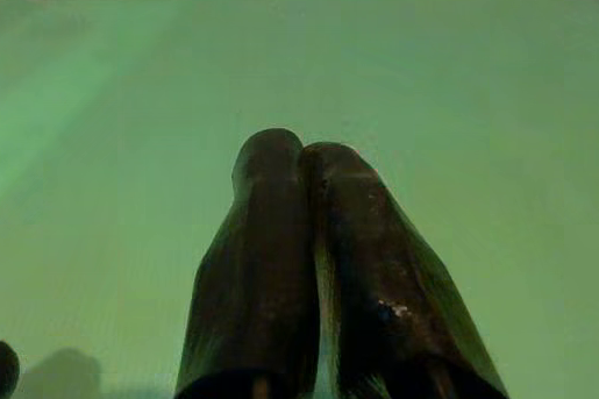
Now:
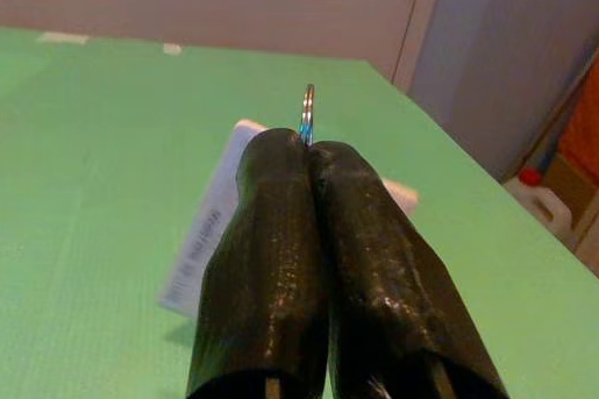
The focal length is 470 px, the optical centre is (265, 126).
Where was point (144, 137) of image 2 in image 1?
[292, 88]
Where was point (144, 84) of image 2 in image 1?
[280, 20]
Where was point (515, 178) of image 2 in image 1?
out of view
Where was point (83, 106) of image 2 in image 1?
[219, 56]
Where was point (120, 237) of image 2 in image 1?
hidden
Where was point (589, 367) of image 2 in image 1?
out of view
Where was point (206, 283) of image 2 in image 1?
on the gripper
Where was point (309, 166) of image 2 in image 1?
on the gripper
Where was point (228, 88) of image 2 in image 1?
[377, 14]
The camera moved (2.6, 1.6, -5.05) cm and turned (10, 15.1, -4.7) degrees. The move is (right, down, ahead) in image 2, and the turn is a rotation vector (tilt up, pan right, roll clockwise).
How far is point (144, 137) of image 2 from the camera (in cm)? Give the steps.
Match in image 1: (292, 88)
Lens distortion: small
With the camera's turn undone = (292, 88) rotated by (-10, -15.1, 4.7) degrees = (166, 168)
Shift in y = 168 - 137 = 31 px
Pixels from centre = 168 - 126 = 42 px
Depth = (focal length * move down - pixels from centre * move ahead) / shift = (470 * 1.6 - 42 * (-5.05)) / 31 = (752 - (-212.1)) / 31 = 964.1 / 31 = 31.1 cm
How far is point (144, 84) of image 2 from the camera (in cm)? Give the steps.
Match in image 1: (280, 20)
Lens distortion: small
With the camera's turn undone = (280, 20) rotated by (-10, -15.1, 4.7) degrees = (161, 99)
Shift in x = 161 - 144 = 17 px
Pixels from centre = 161 - 265 = -104 px
Depth = (focal length * move right - pixels from centre * move ahead) / shift = (470 * 2.6 - (-104) * (-5.05)) / 17 = (1222 - 525.2) / 17 = 696.8 / 17 = 41.0 cm
